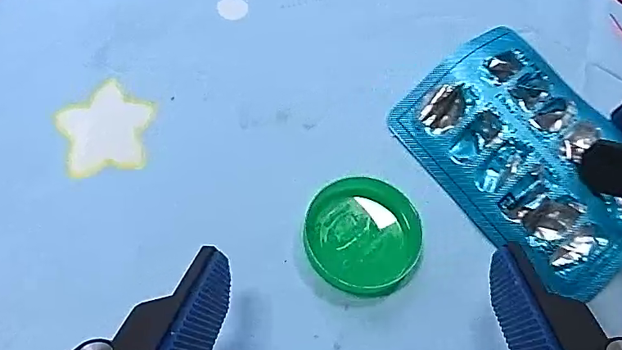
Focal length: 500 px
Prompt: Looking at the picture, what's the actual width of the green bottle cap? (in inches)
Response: 1.5 in

